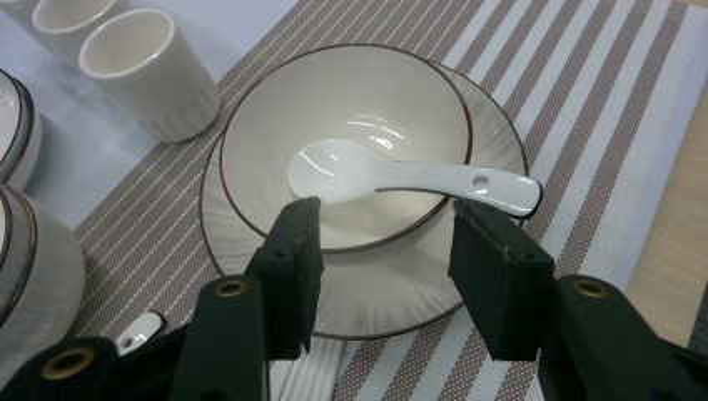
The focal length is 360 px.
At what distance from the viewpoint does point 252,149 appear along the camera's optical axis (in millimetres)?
188

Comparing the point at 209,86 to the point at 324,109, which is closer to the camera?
the point at 324,109

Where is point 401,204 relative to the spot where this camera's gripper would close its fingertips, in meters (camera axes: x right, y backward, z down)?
(0.020, -0.104, -0.004)

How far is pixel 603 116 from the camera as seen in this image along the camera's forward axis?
0.777ft

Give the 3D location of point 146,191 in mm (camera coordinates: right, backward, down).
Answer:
(-147, -256, -7)

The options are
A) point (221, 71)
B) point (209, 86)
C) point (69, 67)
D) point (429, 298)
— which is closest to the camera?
point (429, 298)

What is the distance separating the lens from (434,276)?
0.635ft

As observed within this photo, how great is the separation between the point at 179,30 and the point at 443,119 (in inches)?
6.97

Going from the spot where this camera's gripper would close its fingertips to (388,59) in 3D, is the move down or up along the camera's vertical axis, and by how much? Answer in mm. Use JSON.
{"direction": "up", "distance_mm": 80}

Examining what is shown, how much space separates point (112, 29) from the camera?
0.24m

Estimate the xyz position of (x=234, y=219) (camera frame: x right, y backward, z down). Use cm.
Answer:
(-7.1, -21.6, 1.1)

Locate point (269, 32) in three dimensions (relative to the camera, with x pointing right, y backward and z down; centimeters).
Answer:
(-7.3, -31.7, -14.7)

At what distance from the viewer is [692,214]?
0.713ft

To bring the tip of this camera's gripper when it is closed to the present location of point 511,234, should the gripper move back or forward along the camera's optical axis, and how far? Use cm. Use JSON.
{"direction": "back", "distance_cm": 3.3}

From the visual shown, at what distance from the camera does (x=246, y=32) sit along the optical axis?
0.32 m

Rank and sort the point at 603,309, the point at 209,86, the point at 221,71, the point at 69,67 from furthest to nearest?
the point at 69,67 → the point at 221,71 → the point at 209,86 → the point at 603,309

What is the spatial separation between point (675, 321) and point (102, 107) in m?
0.42

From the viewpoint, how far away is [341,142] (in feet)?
0.69

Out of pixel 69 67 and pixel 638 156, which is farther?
pixel 69 67

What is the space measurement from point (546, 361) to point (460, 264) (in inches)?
1.16

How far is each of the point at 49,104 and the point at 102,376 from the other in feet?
1.19

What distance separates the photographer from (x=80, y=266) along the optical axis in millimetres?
199

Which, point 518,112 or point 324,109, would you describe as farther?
point 518,112

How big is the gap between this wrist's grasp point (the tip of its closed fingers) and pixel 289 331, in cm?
4.8

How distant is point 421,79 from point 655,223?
0.17 m

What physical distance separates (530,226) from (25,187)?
35.7 centimetres

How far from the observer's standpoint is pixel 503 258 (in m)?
0.07
